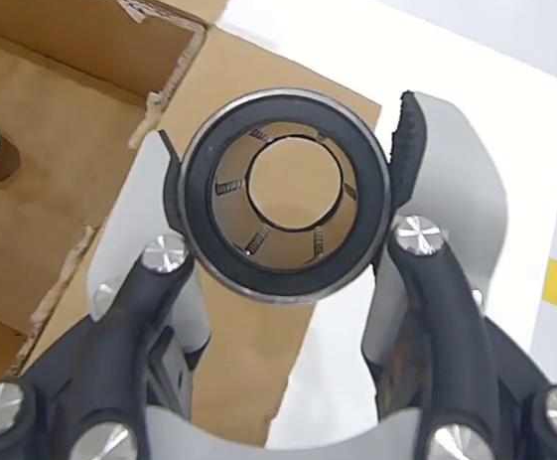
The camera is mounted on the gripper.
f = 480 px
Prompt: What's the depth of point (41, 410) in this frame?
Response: 8.1cm or so.

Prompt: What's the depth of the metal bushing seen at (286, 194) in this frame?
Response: 10.7cm or so.

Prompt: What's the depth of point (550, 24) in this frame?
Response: 116.5cm or so.

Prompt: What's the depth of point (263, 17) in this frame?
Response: 47.0cm or so.

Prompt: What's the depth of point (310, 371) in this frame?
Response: 40.9cm or so.

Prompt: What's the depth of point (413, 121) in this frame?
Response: 10.3cm or so.

